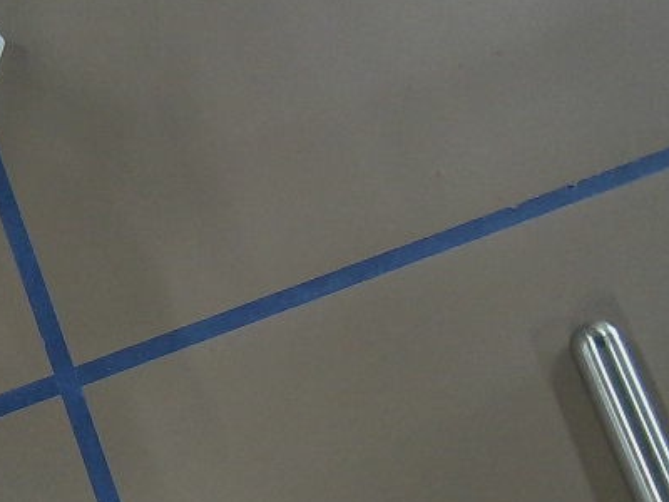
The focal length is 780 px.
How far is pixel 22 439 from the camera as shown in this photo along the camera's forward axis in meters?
0.349

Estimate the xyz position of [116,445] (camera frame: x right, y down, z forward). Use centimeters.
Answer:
(-10.2, 9.1, 35.3)

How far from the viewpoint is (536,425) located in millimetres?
378

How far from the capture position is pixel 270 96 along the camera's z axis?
39.6cm

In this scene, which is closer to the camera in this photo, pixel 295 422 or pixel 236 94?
pixel 295 422

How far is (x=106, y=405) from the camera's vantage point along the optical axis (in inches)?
14.04

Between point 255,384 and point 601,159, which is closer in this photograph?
point 255,384

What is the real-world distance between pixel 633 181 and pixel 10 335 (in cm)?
31.7

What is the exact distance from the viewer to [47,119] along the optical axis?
381 millimetres

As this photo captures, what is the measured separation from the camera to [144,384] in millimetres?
361

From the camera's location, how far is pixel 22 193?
372mm

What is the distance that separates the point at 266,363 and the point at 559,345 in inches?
5.63

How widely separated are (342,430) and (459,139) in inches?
6.18

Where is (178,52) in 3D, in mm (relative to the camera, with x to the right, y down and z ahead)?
(-79, -100, 395)

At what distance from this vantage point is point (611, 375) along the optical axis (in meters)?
0.374

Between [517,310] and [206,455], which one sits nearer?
[206,455]

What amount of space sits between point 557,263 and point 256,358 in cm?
15.6

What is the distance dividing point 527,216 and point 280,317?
134 millimetres

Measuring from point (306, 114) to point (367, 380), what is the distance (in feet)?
0.446

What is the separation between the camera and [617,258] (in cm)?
40.0

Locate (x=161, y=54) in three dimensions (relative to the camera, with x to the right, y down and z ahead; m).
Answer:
(-0.087, -0.099, 0.394)
